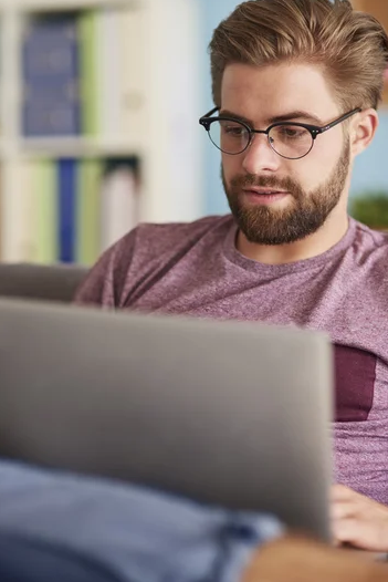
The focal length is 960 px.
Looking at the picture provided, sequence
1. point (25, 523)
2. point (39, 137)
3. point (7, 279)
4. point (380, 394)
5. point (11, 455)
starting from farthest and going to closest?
point (39, 137) > point (7, 279) > point (380, 394) > point (11, 455) > point (25, 523)

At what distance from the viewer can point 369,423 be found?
125 cm

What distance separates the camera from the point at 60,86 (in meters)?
3.01

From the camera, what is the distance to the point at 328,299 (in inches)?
50.1

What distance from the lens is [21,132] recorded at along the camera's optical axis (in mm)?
3090

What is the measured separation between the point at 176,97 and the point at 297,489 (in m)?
2.45

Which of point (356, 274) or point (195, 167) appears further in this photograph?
point (195, 167)

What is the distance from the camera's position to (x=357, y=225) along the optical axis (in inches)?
56.4

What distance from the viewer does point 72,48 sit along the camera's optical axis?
299 centimetres

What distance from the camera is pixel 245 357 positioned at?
0.71m

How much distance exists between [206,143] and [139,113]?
33cm

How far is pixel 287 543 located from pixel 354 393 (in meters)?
0.62

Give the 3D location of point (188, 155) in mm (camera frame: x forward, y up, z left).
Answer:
(3158, 445, 18)

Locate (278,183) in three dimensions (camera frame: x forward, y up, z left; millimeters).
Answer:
(1344, 151, -117)

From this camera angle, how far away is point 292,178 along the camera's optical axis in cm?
134

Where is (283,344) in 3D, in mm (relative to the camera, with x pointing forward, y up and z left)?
(693, -39, -65)

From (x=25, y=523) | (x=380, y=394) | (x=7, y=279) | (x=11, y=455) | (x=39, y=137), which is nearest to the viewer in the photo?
(x=25, y=523)

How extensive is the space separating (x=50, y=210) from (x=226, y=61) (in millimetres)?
1766

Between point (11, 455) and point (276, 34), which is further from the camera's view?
point (276, 34)

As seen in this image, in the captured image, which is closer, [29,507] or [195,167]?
[29,507]

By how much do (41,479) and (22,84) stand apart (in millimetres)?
2502

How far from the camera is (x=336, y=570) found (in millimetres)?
619

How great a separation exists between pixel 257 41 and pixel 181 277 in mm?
358
